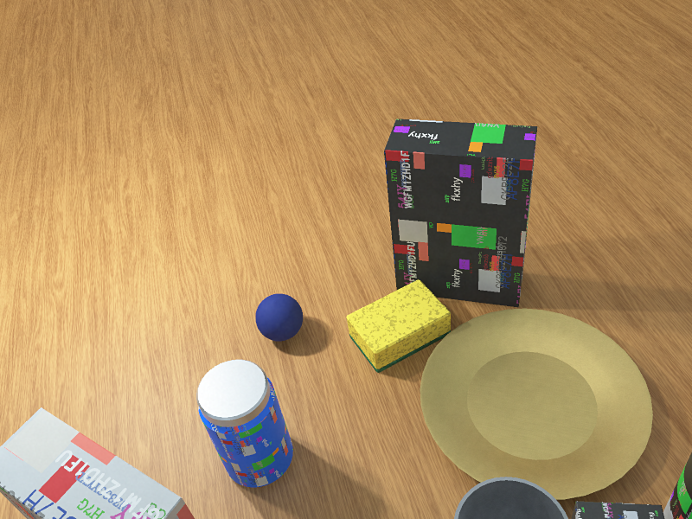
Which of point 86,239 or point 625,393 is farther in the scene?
point 86,239

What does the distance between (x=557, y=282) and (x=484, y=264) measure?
12.0 centimetres

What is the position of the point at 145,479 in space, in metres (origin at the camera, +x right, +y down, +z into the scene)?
(-0.139, 0.152, 0.468)

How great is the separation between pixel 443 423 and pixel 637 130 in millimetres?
607

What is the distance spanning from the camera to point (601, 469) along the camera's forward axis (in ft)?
2.11

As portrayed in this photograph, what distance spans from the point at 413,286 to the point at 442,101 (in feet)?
1.54

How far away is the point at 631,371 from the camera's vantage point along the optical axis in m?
0.71

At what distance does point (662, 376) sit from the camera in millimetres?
725

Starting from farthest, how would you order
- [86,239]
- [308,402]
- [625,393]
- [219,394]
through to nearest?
[86,239] → [308,402] → [625,393] → [219,394]

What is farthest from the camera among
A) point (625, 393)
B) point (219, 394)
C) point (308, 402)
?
point (308, 402)

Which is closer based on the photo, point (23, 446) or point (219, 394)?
point (23, 446)

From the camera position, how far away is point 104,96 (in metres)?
1.30

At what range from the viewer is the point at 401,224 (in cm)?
76.9

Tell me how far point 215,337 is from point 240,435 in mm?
241

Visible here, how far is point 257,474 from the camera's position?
0.67 meters

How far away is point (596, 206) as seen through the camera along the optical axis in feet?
3.04

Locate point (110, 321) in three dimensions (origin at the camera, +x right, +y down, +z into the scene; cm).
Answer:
(-30.6, 8.0, 87.7)

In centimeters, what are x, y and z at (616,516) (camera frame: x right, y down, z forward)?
(22.2, 21.1, 55.4)

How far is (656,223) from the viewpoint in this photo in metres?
0.89

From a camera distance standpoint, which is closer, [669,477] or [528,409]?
[669,477]

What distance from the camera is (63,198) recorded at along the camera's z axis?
3.547 ft

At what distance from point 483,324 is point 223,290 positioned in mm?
343

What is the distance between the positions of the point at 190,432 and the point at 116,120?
0.71 m
